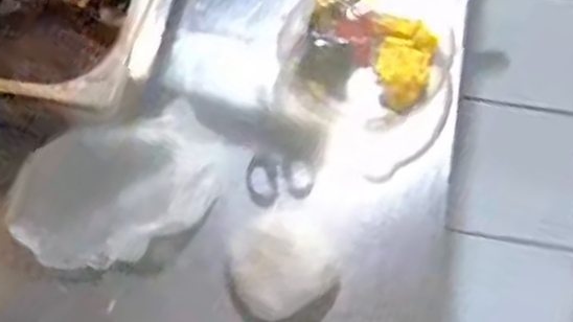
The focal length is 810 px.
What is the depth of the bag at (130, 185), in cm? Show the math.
Edge pixels: (6, 224), (225, 164)
Actual size: about 20.5 cm
Apparent size = sqrt((225 - 6)^2 + (224 - 164)^2) = 227 px
Distance from the camera = focal length * actual size / apparent size = 810 * 20.5 / 227 = 73.1 cm
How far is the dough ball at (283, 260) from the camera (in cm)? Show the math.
Edge pixels: (226, 268), (341, 268)
Actual size: about 9.9 cm
Apparent size = 341 - 226 = 115 px
Distance from the camera = focal length * actual size / apparent size = 810 * 9.9 / 115 = 69.7 cm
